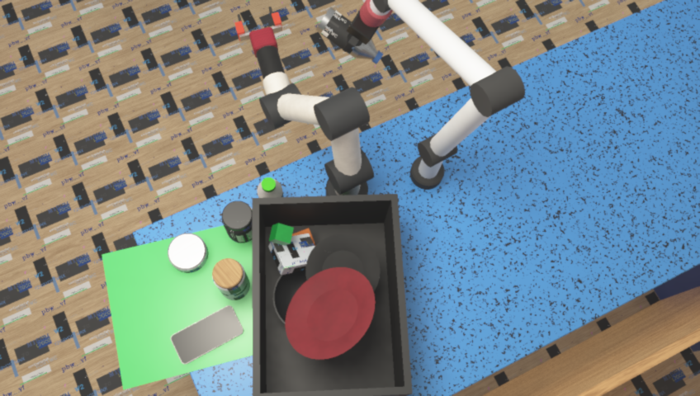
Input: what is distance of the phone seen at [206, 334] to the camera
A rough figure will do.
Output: 1.4m
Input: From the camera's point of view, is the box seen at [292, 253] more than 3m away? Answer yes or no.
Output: no
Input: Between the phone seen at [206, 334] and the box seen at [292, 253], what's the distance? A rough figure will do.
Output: 0.3m
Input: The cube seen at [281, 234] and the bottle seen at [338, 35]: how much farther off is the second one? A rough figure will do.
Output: 0.2m
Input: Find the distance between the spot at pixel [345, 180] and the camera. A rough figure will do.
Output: 1.4m
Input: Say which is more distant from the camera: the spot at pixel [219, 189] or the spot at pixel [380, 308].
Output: the spot at pixel [219, 189]
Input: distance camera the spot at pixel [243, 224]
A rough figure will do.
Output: 1.4m
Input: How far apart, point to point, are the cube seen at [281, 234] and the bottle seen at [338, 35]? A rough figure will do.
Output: 0.5m
